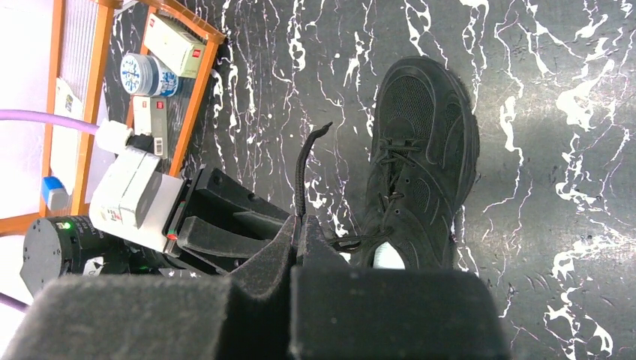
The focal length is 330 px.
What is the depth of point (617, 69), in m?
0.27
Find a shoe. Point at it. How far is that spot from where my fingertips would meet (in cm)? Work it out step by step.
Where the fingertips would meet: at (301, 222), depth ~ 14.9 cm
Shoe: at (424, 144), depth ~ 30.0 cm
Ahead = object depth - fingertip depth = 30.0 - 14.9 = 15.1 cm
Right of the fingertips ~ 10.6 cm
Down from the fingertips ~ -5.4 cm
Total distance = sqrt(ahead**2 + right**2 + down**2) = sqrt(15.1**2 + 10.6**2 + (-5.4)**2) = 19.2 cm
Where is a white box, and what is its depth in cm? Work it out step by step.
Pixel: (175, 46)
Opposite edges: (161, 61), (185, 30)
Size in pixels = sqrt((185 - 161)**2 + (61 - 30)**2) = 39 px
True size ~ 6.4 cm
Depth = focal length * true size / size in pixels = 330 * 6.4 / 39 = 54.2 cm
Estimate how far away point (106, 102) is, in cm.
74.5
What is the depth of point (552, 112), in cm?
29.6
